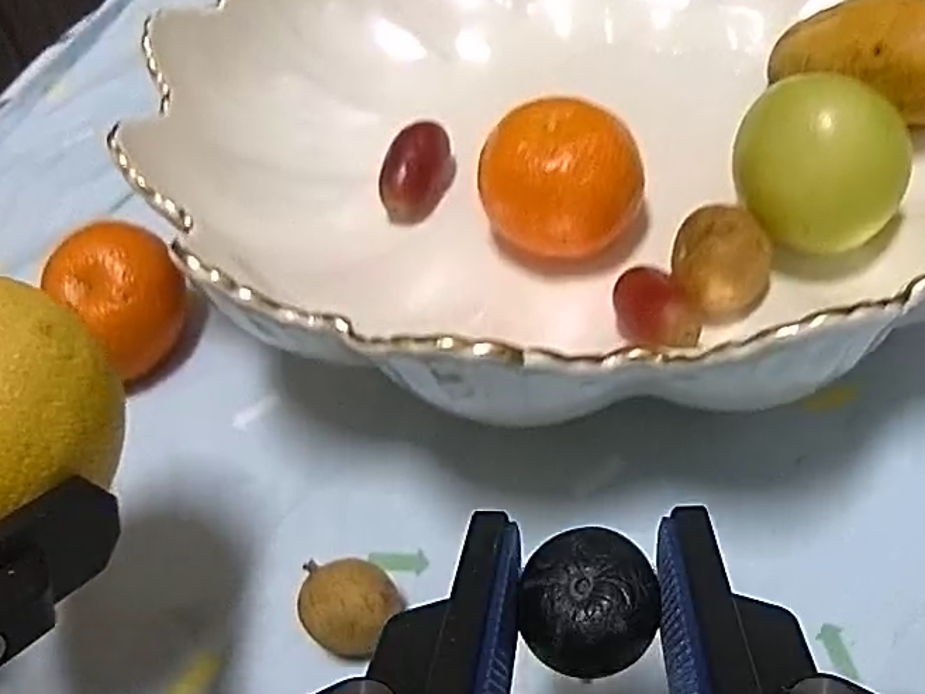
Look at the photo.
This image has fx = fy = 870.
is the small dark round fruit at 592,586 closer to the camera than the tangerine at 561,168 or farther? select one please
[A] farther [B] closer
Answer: B
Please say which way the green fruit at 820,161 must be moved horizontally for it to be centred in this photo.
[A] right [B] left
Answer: B
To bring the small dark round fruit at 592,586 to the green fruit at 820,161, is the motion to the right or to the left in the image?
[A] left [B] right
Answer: B
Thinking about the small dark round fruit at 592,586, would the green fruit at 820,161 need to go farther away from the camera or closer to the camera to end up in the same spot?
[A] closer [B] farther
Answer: A
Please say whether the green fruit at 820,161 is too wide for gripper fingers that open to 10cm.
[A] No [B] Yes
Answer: A
